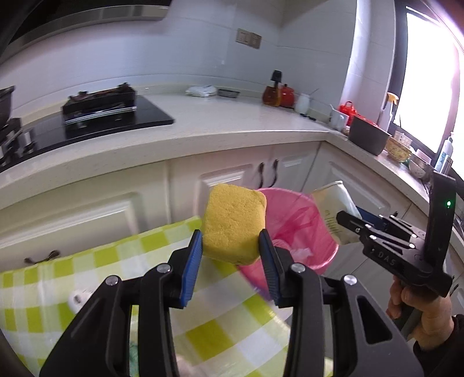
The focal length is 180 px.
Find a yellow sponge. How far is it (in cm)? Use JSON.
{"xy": [234, 225], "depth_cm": 12.9}
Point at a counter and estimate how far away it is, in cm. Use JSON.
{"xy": [232, 116], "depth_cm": 44.7}
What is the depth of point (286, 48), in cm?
80.3
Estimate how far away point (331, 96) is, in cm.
70.9
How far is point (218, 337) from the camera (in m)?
0.208
